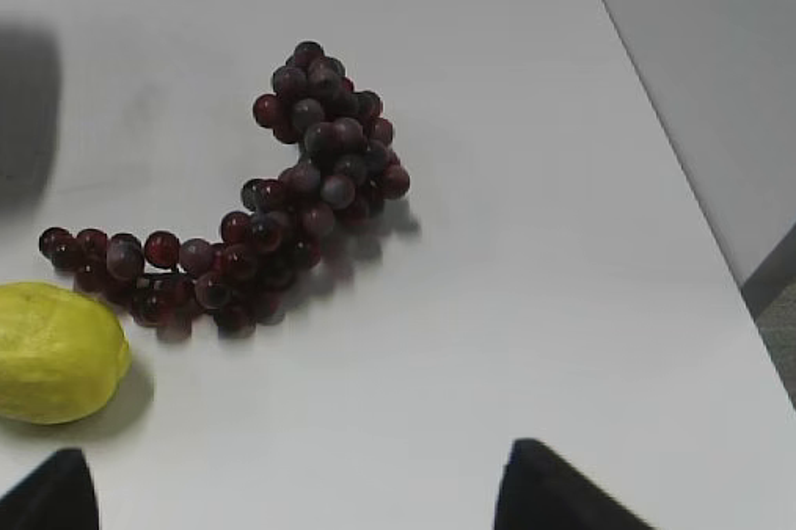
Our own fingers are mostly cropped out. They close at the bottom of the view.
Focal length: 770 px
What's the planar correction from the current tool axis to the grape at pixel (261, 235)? Shift 0.015 m to the left and 0.030 m down.
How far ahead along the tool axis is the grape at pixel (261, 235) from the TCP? It's 0.257 m.
